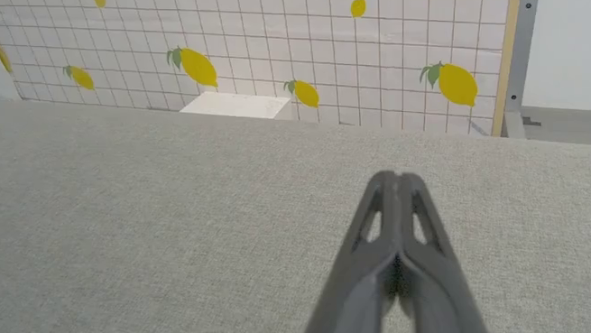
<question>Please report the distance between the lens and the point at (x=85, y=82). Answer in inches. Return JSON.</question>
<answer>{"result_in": 49.0}</answer>
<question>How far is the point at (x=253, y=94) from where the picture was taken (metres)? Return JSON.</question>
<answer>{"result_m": 1.072}</answer>
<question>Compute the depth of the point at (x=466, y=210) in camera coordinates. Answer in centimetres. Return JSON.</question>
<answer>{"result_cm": 30.7}</answer>
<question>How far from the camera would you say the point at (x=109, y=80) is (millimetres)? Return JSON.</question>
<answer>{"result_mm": 1212}</answer>
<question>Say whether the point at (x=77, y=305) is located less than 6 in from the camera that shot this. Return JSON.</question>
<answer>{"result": false}</answer>
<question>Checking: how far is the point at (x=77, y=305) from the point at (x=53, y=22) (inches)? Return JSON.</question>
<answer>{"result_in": 42.4}</answer>
